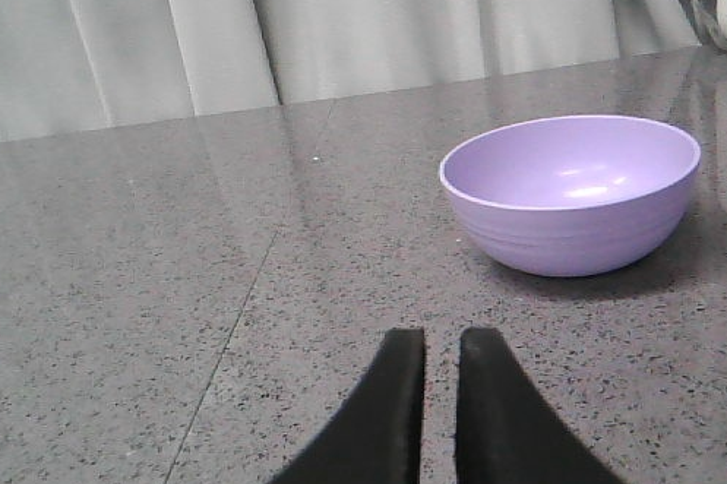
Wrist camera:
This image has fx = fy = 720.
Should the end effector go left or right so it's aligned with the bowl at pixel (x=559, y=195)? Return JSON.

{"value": "right"}

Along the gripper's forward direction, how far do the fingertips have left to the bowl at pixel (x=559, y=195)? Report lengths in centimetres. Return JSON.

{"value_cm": 29.9}

